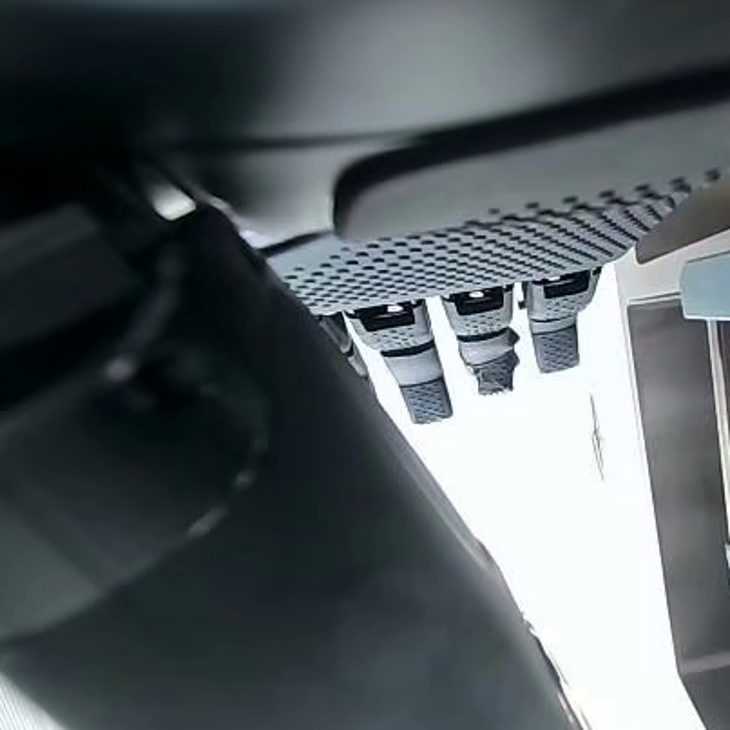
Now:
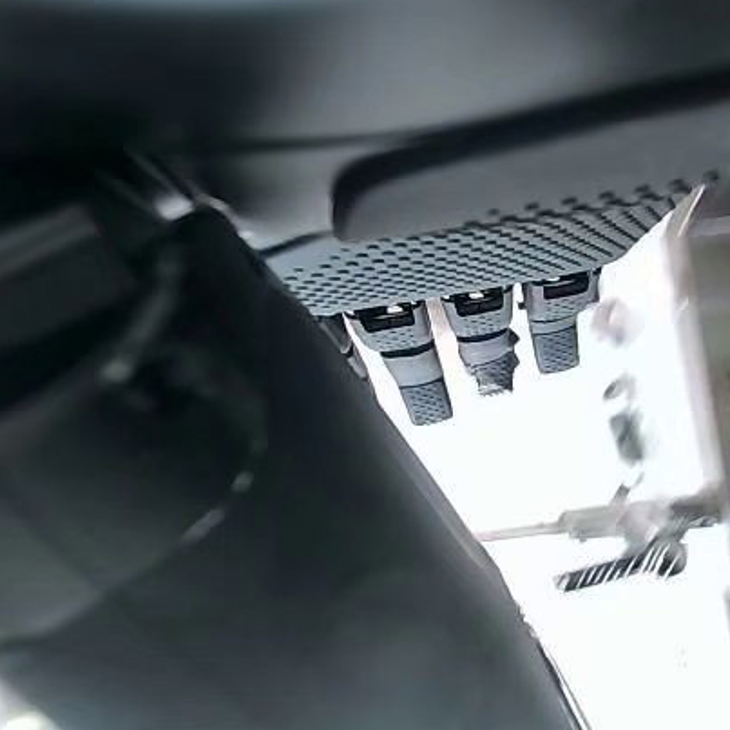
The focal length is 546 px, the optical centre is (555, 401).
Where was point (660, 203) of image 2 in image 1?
on the gripper
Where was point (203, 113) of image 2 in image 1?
on the gripper
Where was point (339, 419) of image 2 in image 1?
on the gripper
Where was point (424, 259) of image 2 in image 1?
moved
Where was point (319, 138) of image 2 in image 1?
on the gripper
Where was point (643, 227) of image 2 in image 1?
on the gripper
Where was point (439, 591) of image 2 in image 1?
on the gripper
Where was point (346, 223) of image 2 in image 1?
on the gripper
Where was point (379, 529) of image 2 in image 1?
on the gripper
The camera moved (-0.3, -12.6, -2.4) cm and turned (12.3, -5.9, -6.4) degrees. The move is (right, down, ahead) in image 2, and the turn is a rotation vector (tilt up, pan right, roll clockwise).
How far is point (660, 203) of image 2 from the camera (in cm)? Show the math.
Match in image 1: it moves with the camera, so can't triangulate
Depth ≈ 8.2 cm
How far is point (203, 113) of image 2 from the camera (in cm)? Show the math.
Match in image 1: it moves with the camera, so can't triangulate
Depth ≈ 5.1 cm
